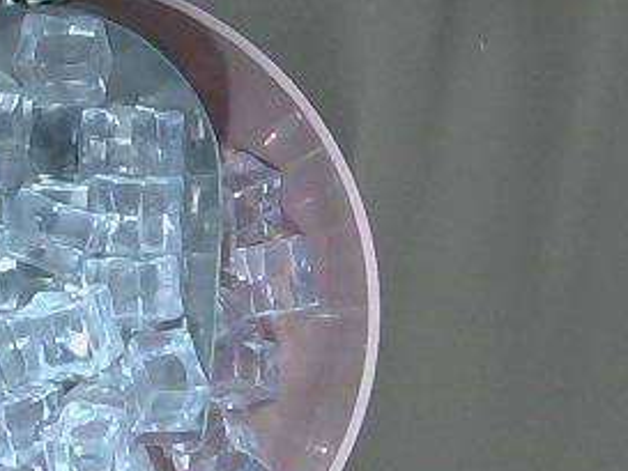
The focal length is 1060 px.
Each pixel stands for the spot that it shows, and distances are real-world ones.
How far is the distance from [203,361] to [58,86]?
0.09 m

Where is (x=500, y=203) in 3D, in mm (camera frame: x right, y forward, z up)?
(71, 420, 13)

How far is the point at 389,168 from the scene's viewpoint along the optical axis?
0.41 m

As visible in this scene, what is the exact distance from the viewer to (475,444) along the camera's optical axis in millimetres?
419

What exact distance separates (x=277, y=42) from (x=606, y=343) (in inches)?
6.79

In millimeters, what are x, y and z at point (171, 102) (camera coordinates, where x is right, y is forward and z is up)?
(-41, 300, 38)

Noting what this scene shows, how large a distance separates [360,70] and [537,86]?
7.0 cm

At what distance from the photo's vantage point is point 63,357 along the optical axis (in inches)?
11.96

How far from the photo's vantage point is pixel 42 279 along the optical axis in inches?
11.94

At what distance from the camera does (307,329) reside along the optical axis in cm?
35.1

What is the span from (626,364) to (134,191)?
0.22 m

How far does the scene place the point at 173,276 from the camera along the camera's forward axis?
0.31 meters

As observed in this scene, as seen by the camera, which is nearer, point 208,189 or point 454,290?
point 208,189

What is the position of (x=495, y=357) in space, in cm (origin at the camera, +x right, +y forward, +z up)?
(6.9, 42.0, -4.7)

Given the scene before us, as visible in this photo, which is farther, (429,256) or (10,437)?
(429,256)

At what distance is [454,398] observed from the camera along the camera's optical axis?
0.42m

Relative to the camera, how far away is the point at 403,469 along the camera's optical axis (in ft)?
1.36

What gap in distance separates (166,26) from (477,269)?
0.17 metres

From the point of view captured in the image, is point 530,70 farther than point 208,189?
Yes

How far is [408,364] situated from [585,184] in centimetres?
9.8

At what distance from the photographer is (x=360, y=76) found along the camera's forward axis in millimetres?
409
